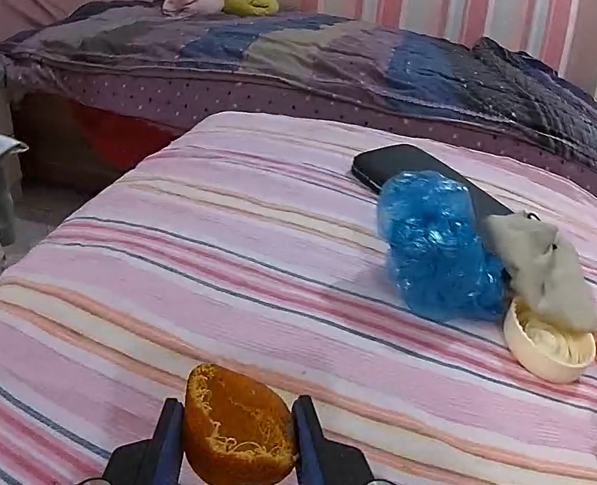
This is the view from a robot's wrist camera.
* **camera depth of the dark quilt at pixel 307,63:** 87.4 centimetres
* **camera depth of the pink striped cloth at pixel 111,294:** 20.1 centimetres
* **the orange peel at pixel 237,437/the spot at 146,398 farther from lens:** the spot at 146,398
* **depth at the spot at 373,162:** 34.2 centimetres
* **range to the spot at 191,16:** 137.4 centimetres
